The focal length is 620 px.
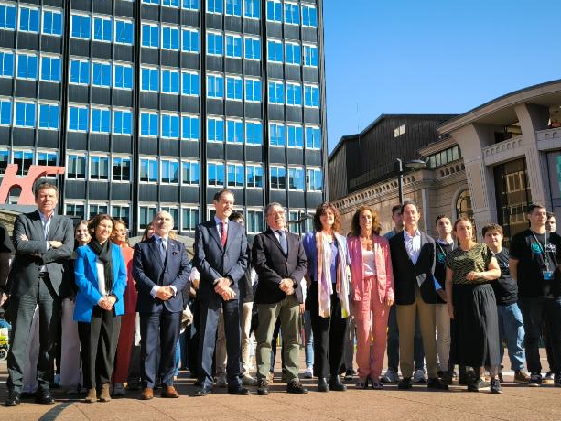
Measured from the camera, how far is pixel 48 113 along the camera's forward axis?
41676 mm

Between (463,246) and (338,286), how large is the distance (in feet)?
5.18

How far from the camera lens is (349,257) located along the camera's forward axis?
7503 millimetres

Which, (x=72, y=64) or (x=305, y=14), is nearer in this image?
(x=72, y=64)

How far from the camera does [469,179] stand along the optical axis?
36.0m

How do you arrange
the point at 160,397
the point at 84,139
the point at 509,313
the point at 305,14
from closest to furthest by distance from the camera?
the point at 160,397 < the point at 509,313 < the point at 84,139 < the point at 305,14

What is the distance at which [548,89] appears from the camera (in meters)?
32.2

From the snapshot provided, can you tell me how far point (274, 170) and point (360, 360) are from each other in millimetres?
40644

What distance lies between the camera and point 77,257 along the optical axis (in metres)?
6.53

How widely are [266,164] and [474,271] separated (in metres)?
40.7

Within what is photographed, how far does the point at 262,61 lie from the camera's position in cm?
4863

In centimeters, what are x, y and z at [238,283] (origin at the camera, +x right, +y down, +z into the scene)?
(-49, 85, 723)

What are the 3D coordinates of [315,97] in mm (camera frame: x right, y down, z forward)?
(2780, -9120, 50166)

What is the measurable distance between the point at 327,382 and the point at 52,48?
4080cm

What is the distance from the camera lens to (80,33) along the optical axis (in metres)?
43.2

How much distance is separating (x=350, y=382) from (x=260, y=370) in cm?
186

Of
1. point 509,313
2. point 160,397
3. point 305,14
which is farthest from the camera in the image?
point 305,14

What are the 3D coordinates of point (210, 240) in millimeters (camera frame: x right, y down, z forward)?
(-797, 339, 7072)

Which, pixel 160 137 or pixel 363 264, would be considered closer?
pixel 363 264

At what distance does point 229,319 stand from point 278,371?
307cm

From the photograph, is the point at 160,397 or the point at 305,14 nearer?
the point at 160,397

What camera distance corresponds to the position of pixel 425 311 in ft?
24.7

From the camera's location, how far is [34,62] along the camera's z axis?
41.8m
